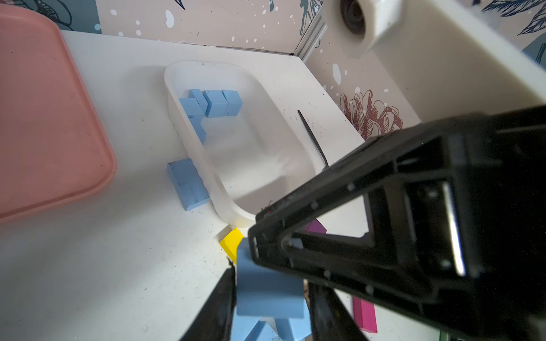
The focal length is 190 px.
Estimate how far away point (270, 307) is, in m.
0.09
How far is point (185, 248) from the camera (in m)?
0.22
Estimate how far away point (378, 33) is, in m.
0.08
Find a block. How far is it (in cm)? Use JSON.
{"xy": [190, 188], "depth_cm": 24.0}
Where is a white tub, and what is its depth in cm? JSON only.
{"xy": [253, 164], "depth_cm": 32.5}
